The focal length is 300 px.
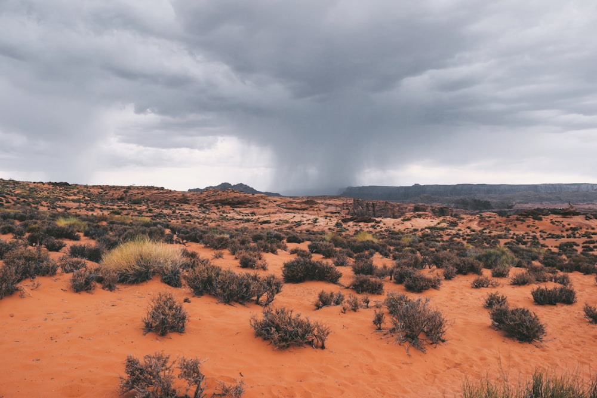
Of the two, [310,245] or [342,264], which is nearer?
[342,264]

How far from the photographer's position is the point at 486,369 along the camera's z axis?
4.86 m

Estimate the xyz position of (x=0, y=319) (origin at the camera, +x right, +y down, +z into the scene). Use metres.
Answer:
(-5.05, 2.04, 5.07)

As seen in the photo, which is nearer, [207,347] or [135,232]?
[207,347]

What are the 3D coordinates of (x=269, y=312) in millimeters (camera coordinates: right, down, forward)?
(-540, 2109, 5562)

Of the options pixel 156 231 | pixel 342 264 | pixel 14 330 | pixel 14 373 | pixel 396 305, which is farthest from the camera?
pixel 156 231

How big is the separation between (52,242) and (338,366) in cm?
1037

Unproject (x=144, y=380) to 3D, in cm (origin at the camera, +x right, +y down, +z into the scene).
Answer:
(-181, 212, 349)

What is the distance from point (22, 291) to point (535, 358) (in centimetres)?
983

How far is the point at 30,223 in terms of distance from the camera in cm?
1352

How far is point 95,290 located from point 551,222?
175 feet

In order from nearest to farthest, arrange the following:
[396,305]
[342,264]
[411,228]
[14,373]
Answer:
[14,373], [396,305], [342,264], [411,228]

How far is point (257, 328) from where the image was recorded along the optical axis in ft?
17.4

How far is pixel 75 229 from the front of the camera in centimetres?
1469

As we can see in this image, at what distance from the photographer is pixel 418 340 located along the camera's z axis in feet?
18.1

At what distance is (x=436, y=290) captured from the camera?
395 inches

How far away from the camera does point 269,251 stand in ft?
48.4

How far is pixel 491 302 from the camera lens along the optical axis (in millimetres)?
8078

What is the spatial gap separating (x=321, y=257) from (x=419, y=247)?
8.23 metres

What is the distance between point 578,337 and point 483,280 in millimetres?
4262

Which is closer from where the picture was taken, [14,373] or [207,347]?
[14,373]

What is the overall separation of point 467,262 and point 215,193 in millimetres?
64305

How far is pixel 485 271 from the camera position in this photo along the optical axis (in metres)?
13.4
